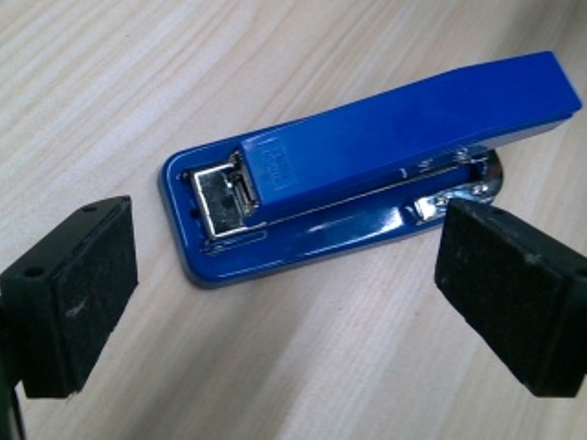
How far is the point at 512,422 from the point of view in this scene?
0.506ft

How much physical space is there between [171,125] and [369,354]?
0.373 ft

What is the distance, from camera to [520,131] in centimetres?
12.9

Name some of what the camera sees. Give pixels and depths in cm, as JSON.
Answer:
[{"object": "stapler", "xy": [360, 165], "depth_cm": 11.9}]

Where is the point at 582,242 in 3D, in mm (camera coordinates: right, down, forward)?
(130, 10, 190)

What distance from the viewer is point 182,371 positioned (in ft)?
0.418

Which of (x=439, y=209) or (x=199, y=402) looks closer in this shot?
(x=199, y=402)

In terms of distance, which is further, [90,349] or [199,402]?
[199,402]

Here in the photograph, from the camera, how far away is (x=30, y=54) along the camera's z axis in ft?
0.474

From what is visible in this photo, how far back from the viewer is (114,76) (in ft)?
0.495

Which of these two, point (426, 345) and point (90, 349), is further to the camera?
point (426, 345)

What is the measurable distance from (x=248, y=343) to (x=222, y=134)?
0.262ft

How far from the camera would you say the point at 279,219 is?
0.433ft

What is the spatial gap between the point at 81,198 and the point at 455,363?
0.493 ft

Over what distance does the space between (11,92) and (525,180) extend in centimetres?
21.9

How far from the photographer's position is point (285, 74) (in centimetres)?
17.3

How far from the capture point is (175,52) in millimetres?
161

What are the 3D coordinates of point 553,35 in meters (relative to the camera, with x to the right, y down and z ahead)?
(0.142, -0.101, 0.229)
